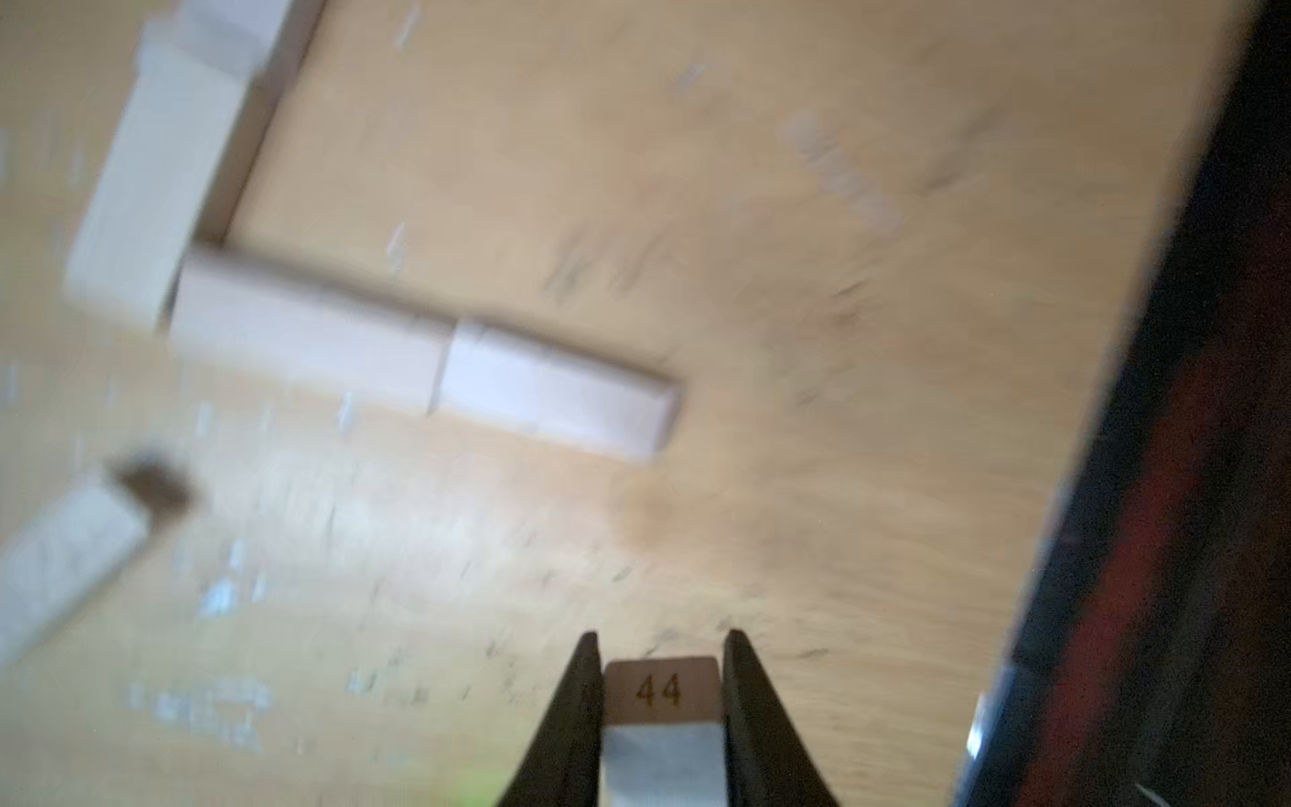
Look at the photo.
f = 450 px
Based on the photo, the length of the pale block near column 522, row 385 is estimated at 4 inches.
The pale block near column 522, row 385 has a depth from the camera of 7 inches.
